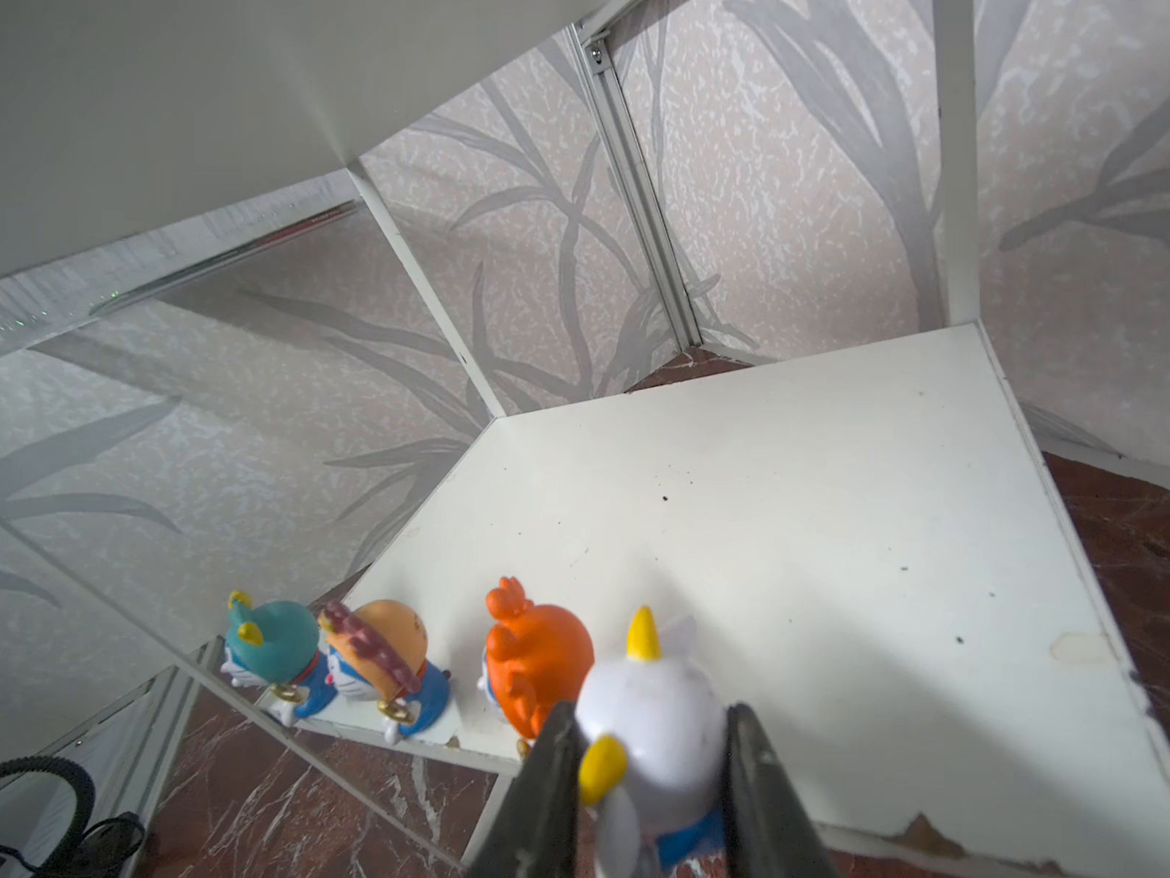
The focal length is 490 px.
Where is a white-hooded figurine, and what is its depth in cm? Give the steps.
Position in the image: (651, 711)
Opposite edges: (587, 744), (725, 737)
Size in pixels = sqrt((725 - 587)**2 + (744 - 737)**2) = 138 px
Physical size ~ 2.3 cm
Distance = focal length * physical size / size in pixels = 490 * 2.3 / 138 = 8.2 cm
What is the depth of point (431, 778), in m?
0.34
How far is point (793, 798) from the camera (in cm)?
6.8
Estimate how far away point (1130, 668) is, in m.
0.10
